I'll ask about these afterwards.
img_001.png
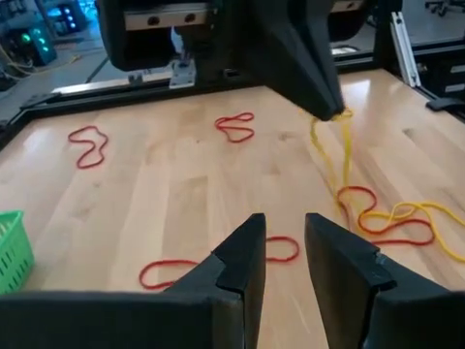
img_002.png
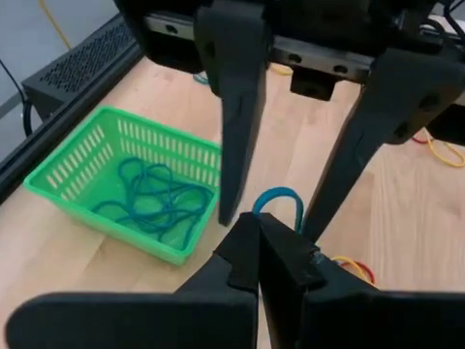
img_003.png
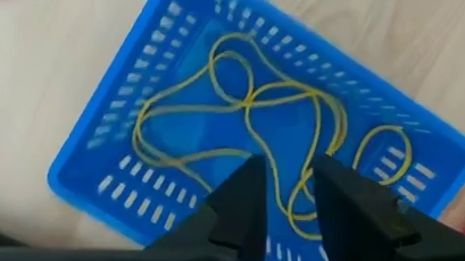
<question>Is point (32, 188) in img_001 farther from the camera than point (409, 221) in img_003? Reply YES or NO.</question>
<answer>YES.</answer>
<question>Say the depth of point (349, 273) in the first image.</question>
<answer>68 millimetres.</answer>
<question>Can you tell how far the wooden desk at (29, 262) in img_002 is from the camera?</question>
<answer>268 millimetres.</answer>
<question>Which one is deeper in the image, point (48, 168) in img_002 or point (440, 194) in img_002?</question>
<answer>Point (440, 194) in img_002.</answer>
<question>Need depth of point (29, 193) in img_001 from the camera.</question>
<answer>438 millimetres.</answer>
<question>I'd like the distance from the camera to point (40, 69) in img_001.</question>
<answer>4093 millimetres.</answer>
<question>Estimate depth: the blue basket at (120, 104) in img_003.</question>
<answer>169 millimetres.</answer>
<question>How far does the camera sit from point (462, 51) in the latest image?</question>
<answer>200 millimetres.</answer>
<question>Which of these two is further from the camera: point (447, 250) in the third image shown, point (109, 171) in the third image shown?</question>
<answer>Point (109, 171) in the third image shown.</answer>
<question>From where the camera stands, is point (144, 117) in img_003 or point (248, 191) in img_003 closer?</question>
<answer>Point (248, 191) in img_003.</answer>
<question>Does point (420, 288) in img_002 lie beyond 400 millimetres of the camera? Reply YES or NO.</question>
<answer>NO.</answer>
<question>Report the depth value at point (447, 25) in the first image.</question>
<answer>3163 millimetres.</answer>
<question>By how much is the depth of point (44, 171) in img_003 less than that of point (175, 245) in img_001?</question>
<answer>105 millimetres.</answer>
